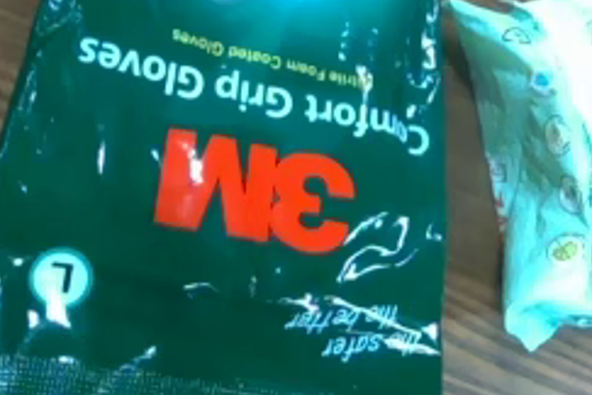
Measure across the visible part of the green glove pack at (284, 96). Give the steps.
Real size ~ 13.2 cm
Endpoints: (17, 84), (441, 104)
Apparent size = sqrt((441 - 17)**2 + (104 - 84)**2) = 424 px
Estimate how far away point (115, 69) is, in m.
0.225
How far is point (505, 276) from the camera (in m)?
0.261
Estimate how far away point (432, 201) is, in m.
0.249
